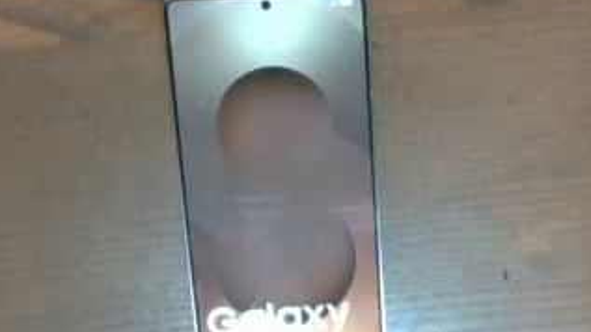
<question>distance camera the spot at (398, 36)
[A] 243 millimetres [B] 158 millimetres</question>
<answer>A</answer>
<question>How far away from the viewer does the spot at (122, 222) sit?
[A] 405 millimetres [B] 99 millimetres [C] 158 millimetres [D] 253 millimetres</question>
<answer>D</answer>
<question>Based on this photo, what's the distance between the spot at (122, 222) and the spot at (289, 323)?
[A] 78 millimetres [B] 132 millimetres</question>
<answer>A</answer>
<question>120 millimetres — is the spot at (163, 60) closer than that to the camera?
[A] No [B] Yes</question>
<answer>A</answer>
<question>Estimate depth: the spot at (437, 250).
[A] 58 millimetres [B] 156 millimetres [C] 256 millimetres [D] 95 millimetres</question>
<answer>C</answer>
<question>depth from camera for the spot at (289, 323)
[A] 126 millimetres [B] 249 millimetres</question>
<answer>B</answer>
